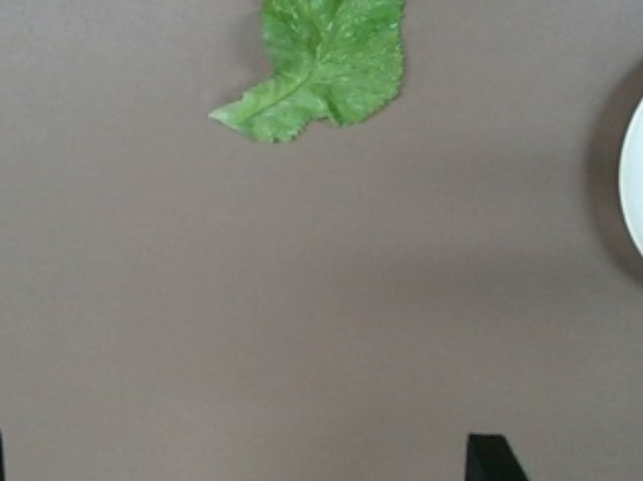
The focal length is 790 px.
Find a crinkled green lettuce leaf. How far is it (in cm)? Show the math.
Position in the image: (332, 17)
Opposite edges: (263, 34), (396, 91)
Size in pixels = √((396 - 263)² + (91 - 34)²) = 145 px
Physical size ≈ 11.2 cm
Depth = focal length · physical size / size in pixels = 790 · 11.2 / 145 = 61.0 cm
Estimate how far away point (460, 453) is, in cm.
66.2
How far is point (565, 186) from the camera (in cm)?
62.5
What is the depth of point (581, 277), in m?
0.637
